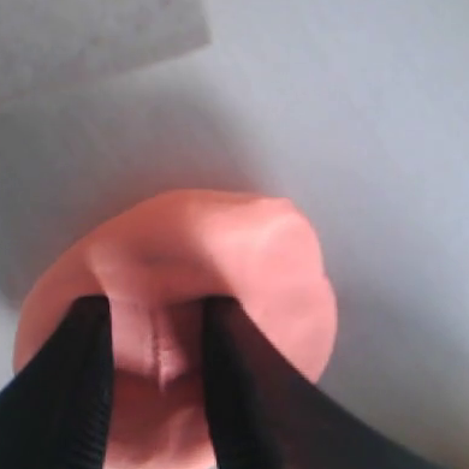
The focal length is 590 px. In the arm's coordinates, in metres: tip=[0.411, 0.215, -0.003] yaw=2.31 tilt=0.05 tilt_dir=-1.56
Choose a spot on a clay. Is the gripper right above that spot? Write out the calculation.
Clay: at (251, 257)
Where the gripper would land: (160, 340)
Offset right in the picture ≈ 0.017 m
Offset up in the picture ≈ 0.020 m
Picture right, in the arm's axes = (cos(yaw), sin(yaw)) = (cos(2.31), sin(2.31)) = (-0.674, 0.739)
Picture up, in the arm's axes = (-sin(yaw), cos(yaw)) = (-0.739, -0.674)
Move = offset right × picture right + offset up × picture up = 0.017 × (-0.674, 0.739) + 0.020 × (-0.739, -0.674) = (-0.026, -0.001) m
Target = tip + move = (0.411, 0.215) + (-0.026, -0.001) = (0.385, 0.214) m
Distance to move = √((-0.026)² + (-0.001)²) = 0.026 m
Lined up (within 0.02 m)? 0.026 ≥ 0.02, so no
